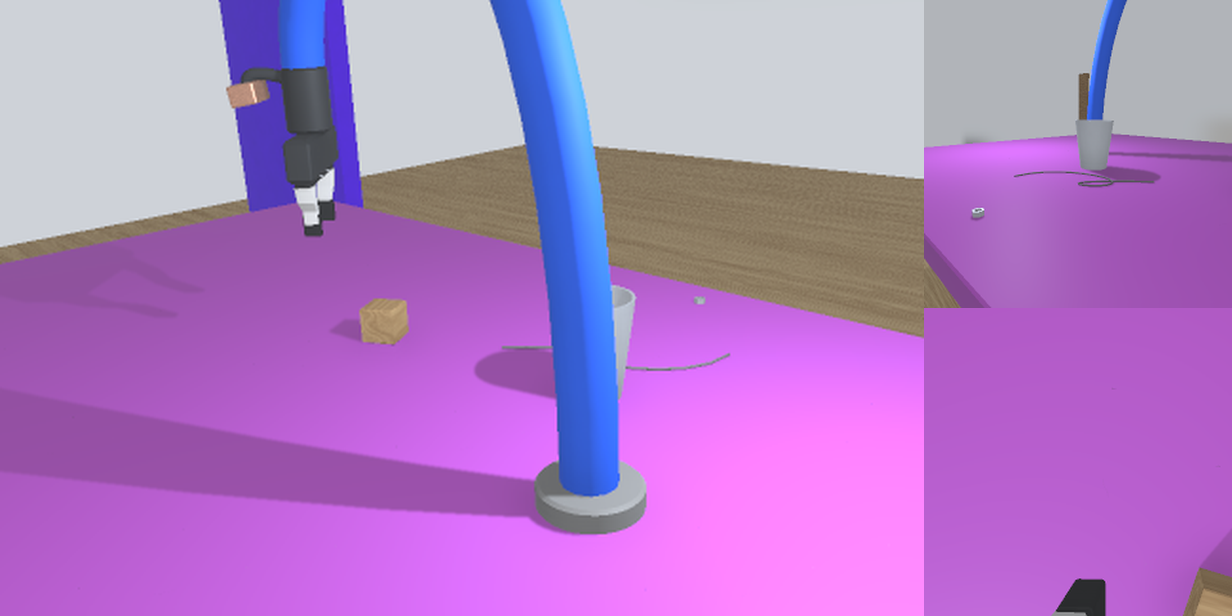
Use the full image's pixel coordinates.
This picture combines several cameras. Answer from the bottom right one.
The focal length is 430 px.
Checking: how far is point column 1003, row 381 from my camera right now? 0.313 m
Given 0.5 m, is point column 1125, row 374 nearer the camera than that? yes
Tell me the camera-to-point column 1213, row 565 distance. 0.291 m
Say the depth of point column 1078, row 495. 0.307 m
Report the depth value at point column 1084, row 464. 0.305 m
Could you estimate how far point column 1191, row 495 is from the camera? 0.291 m
